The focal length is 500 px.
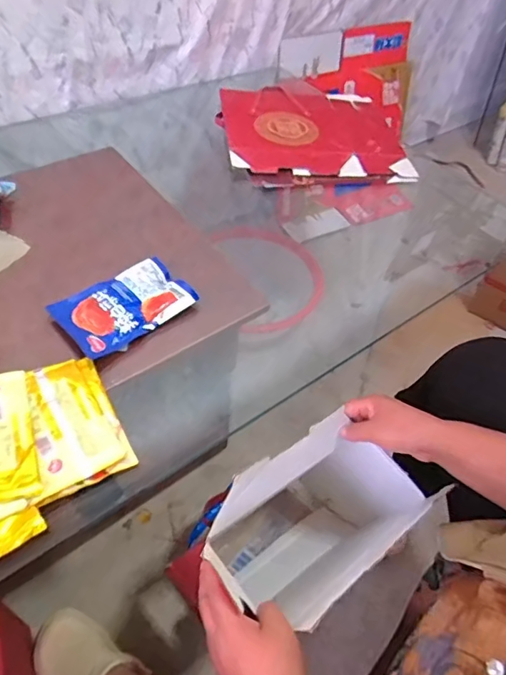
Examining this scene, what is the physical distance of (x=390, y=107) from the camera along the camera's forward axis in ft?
5.025

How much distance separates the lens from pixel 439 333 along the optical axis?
1343 millimetres

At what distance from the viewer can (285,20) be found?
1.141 meters

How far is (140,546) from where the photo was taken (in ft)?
3.147

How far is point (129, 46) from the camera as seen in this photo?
3.202ft

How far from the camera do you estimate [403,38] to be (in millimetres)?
1352

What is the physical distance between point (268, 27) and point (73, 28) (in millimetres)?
469

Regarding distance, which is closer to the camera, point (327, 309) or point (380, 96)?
point (327, 309)

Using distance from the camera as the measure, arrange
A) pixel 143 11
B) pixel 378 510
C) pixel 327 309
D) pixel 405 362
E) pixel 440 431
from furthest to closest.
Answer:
pixel 327 309 > pixel 405 362 > pixel 143 11 > pixel 378 510 > pixel 440 431

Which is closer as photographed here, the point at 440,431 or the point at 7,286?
the point at 440,431

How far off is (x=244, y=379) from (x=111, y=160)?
591mm

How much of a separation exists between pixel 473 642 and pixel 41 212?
1184 millimetres

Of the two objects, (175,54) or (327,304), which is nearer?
(175,54)

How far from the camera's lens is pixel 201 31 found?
104.7 centimetres

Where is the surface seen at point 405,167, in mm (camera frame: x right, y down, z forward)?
(298, -333, 944)

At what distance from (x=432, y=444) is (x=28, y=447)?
438mm

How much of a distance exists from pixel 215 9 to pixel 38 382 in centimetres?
89.8

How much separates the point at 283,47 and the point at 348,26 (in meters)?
0.220

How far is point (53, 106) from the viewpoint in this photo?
0.976 metres

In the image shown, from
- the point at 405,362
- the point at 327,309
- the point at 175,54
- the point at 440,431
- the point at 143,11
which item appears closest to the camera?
the point at 440,431

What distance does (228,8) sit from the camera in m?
1.041

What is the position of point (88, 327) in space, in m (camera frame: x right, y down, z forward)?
(-0.214, -0.015, 0.650)

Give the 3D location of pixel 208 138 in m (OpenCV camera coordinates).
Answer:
(-0.114, -0.514, 1.247)
